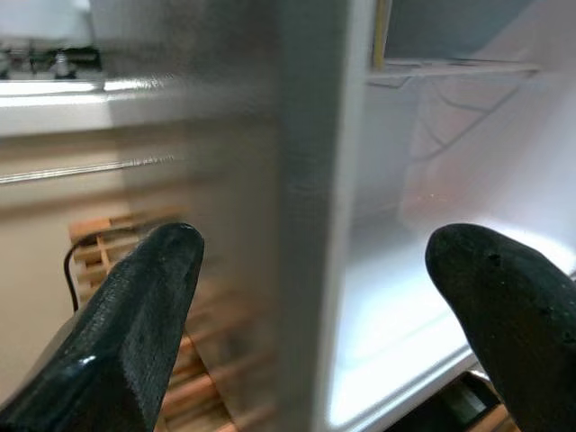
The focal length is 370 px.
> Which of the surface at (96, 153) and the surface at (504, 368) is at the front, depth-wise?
the surface at (504, 368)
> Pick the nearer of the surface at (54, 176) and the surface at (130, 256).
the surface at (130, 256)
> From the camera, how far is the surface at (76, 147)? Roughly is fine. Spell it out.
forty-five centimetres
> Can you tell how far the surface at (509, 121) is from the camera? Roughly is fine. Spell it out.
forty-two centimetres
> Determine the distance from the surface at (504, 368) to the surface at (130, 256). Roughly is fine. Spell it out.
eight centimetres
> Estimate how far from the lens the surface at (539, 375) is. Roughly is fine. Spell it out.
seven centimetres
